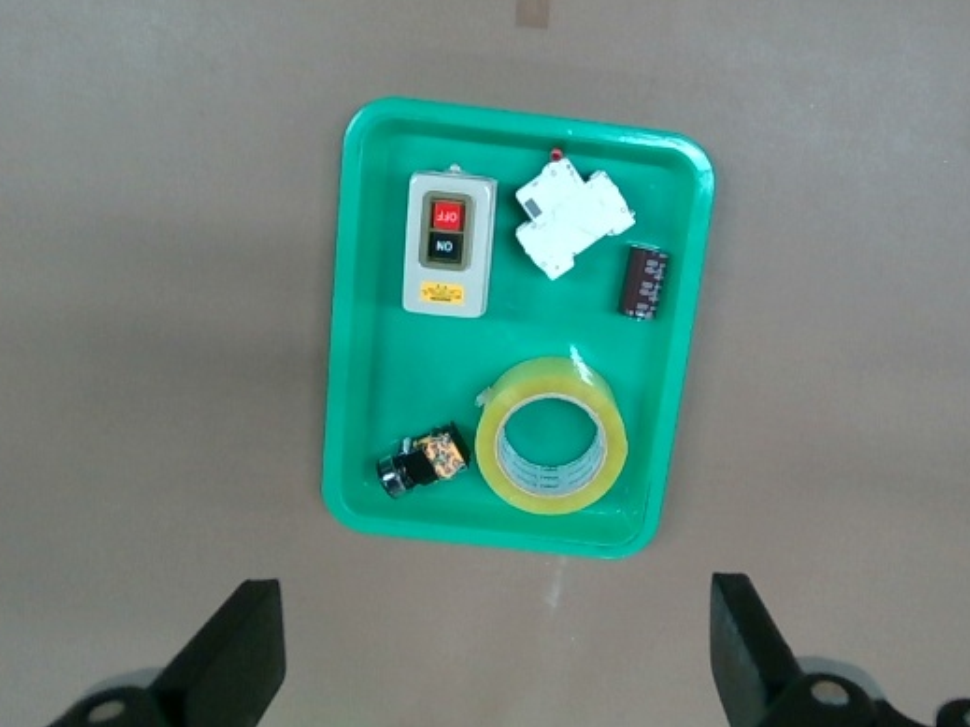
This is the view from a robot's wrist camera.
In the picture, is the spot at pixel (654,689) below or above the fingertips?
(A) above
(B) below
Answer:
B
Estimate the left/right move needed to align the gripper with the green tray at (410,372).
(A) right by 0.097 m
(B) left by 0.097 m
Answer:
B
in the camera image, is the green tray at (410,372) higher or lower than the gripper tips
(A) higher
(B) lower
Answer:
A
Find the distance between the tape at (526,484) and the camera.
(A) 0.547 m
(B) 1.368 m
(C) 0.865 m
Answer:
A
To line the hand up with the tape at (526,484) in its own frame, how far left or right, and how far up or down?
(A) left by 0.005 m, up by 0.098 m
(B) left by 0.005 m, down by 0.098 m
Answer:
B
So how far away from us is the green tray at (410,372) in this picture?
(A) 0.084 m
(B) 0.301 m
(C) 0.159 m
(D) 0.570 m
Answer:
D
